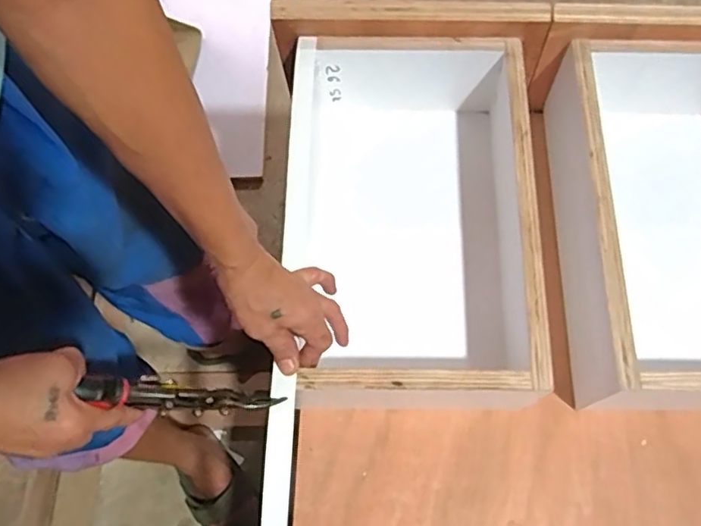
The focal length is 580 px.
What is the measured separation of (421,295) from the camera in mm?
707

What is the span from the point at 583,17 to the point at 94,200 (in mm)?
551

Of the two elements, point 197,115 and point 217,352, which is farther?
point 217,352

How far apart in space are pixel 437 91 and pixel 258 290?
44.1 cm

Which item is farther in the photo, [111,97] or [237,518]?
[237,518]

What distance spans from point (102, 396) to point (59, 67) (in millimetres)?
259

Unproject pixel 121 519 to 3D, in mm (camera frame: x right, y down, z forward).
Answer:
(-408, 461, 1068)

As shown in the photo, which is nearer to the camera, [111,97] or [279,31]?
[111,97]

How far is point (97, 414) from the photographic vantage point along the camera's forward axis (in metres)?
0.465

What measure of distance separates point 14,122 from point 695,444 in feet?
2.332

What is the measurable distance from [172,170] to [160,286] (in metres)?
0.450

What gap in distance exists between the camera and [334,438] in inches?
25.92

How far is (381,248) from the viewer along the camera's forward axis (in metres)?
0.751

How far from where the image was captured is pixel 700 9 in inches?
24.98

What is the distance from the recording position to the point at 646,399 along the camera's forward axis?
632mm

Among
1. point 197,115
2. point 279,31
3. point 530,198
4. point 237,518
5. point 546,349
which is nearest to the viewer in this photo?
point 197,115

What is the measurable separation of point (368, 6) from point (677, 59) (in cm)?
41.0

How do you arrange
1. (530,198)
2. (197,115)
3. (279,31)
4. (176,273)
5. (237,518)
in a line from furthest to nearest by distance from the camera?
1. (237,518)
2. (176,273)
3. (279,31)
4. (530,198)
5. (197,115)

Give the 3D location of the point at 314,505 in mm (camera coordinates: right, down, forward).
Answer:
(-38, 264, 630)

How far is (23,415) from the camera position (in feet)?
1.381

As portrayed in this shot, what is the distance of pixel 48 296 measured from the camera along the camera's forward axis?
52.9 cm

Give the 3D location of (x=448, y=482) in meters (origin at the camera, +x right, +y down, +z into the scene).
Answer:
(0.108, 0.242, 0.629)

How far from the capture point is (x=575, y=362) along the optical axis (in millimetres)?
650
